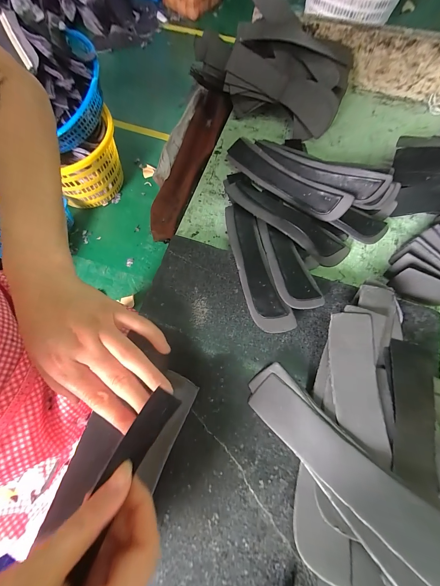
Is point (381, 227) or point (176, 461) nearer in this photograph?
point (176, 461)

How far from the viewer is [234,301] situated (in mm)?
246

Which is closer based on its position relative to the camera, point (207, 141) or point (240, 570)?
point (240, 570)

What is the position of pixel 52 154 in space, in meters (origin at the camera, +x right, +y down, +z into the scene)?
(-0.179, -0.148, 0.239)

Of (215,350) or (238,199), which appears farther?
(238,199)

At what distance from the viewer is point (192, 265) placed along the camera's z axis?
0.258m

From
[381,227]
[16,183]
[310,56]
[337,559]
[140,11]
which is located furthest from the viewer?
[140,11]

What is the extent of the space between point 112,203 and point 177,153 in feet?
3.204

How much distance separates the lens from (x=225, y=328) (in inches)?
9.37

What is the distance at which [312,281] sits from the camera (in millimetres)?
240

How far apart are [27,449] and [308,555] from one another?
0.319 metres

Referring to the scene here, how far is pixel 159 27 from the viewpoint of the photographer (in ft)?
5.189

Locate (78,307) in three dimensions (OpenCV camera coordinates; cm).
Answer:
(-12.5, 1.3, 20.2)

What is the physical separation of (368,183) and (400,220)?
74mm

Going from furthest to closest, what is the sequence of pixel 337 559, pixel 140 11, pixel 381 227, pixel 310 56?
pixel 140 11 > pixel 310 56 > pixel 381 227 > pixel 337 559

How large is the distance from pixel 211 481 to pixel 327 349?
0.497ft

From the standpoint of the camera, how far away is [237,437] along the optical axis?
0.209 m

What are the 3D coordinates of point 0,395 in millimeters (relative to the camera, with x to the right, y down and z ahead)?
(-253, 118, 265)

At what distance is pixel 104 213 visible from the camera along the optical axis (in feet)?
3.829

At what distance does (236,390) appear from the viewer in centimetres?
21.9

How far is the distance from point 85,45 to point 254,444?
1.431 m

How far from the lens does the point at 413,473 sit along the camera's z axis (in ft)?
0.624

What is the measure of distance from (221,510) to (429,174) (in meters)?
0.420
